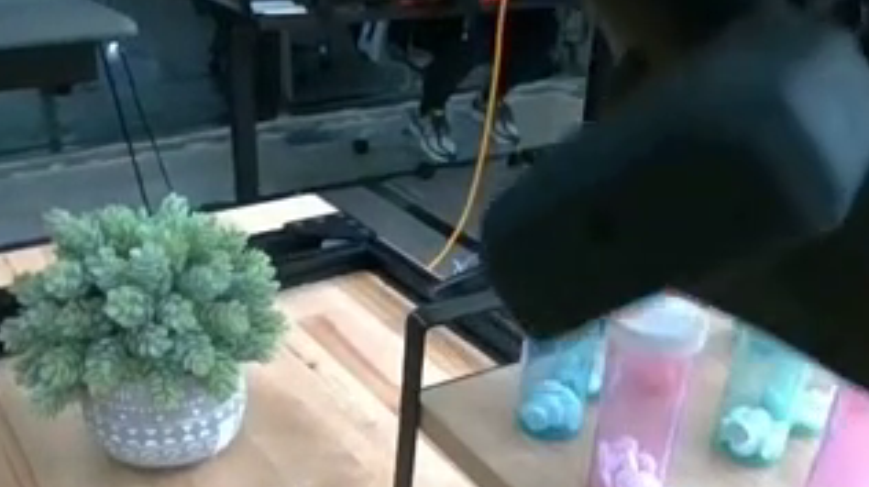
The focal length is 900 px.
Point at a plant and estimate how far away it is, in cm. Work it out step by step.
Location: (138, 306)
Endpoints: (10, 320), (277, 288)
Size in the image = √((277 - 10)² + (320 - 288)²) = 269 px
True size ≈ 14.3 cm
Distance from the camera = focal length × true size / size in the image = 900 × 14.3 / 269 = 47.8 cm
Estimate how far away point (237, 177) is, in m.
2.76
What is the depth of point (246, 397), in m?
0.58
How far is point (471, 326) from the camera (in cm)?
64.7
